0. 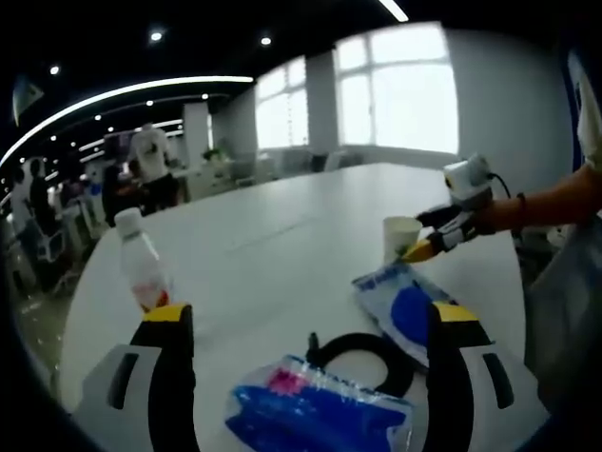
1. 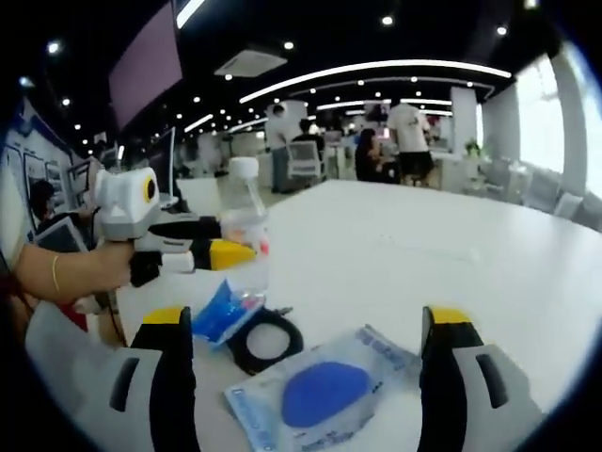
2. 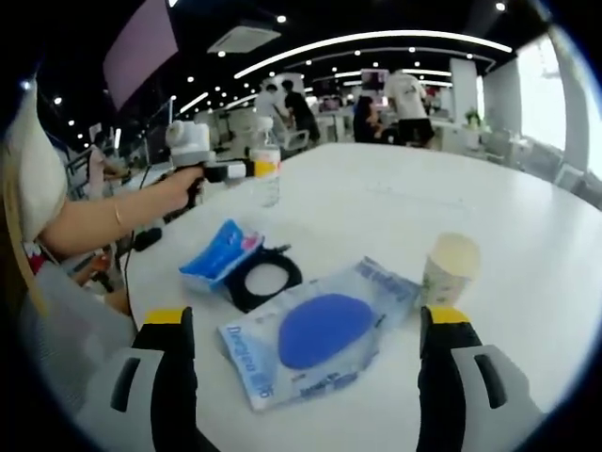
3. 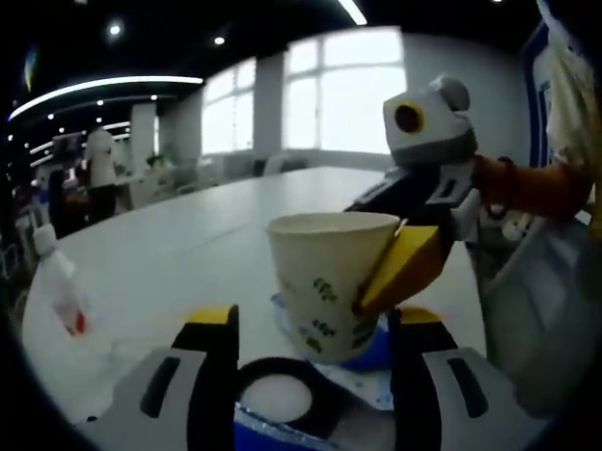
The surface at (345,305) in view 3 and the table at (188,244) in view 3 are 44.9 cm apart.
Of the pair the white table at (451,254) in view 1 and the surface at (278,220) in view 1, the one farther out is the surface at (278,220) in view 1.
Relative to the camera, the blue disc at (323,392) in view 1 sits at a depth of 16.3 cm.
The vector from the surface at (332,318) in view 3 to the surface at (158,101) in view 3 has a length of 642.0 cm.
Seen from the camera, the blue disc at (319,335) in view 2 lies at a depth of 18.3 cm.
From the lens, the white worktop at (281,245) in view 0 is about 43.7 cm away.
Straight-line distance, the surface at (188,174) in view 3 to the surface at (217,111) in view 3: 176.7 cm.
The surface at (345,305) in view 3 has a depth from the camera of 8.3 cm.
